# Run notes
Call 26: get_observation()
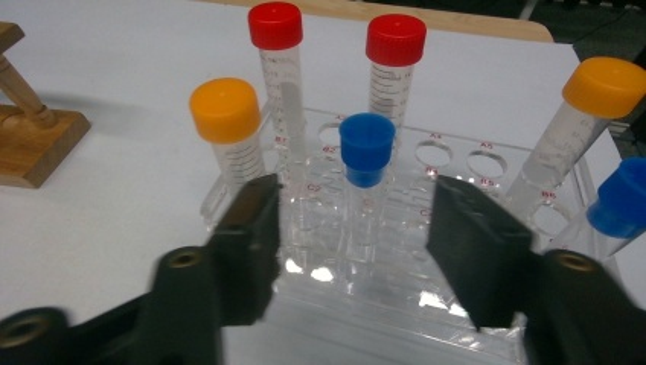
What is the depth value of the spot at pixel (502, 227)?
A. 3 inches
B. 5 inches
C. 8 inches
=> A
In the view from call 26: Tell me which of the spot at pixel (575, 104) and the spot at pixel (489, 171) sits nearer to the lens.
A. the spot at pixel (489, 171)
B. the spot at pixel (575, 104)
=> B
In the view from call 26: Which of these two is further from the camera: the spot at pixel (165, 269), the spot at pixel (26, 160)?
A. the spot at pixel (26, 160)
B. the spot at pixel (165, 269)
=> A
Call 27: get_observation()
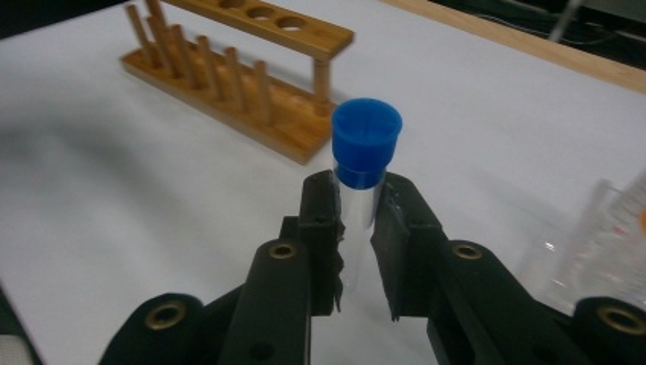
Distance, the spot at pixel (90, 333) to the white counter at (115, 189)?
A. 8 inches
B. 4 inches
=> B
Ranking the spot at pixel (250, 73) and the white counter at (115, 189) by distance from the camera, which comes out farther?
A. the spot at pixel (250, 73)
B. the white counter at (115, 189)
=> A
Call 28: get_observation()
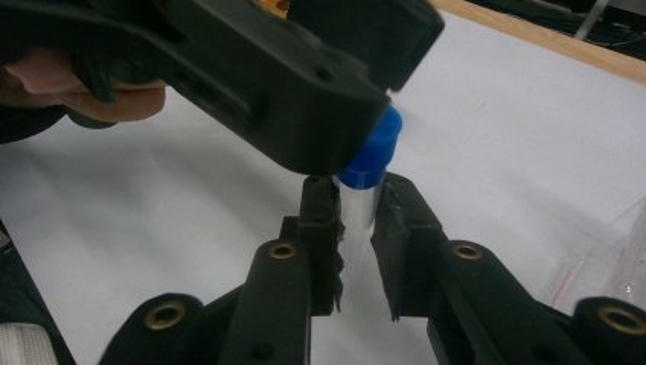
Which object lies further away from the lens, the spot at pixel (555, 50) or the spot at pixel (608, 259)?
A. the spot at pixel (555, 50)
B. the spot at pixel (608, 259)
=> A
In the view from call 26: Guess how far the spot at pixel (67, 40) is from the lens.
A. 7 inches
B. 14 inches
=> B
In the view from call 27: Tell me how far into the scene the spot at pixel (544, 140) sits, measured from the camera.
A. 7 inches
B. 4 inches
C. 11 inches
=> C
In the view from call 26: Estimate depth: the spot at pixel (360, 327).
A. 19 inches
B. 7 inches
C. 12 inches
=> B
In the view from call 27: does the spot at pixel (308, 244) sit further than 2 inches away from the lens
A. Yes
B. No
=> A
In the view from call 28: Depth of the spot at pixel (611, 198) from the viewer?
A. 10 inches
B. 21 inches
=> A
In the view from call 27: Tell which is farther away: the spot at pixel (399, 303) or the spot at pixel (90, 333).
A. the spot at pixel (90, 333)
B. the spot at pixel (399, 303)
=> A
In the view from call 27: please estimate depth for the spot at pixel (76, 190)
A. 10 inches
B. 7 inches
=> A
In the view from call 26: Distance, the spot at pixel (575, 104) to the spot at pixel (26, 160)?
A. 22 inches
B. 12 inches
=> B
